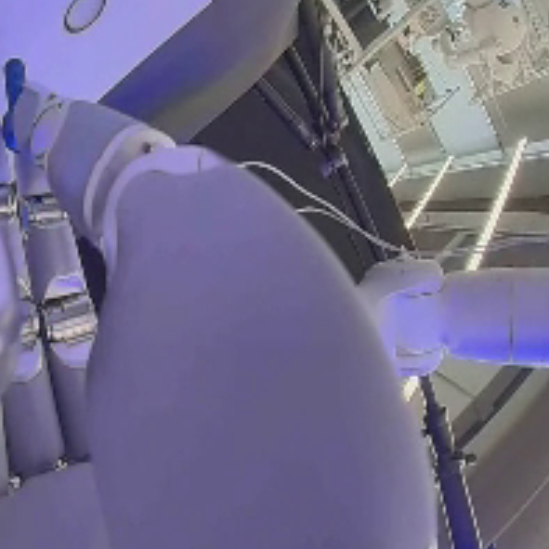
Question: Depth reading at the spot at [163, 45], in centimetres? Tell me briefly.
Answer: Roughly 24.0cm.

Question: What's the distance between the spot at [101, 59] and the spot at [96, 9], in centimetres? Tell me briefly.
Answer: I get 4.7cm.

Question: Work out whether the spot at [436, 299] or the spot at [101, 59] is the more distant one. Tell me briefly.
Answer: It's the spot at [436, 299].

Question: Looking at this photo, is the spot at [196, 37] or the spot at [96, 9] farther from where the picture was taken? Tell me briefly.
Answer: The spot at [196, 37], by depth.

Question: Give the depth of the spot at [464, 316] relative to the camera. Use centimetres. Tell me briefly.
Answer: 45.6cm.

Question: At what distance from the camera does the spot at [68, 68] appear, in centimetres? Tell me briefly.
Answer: 16.0cm.

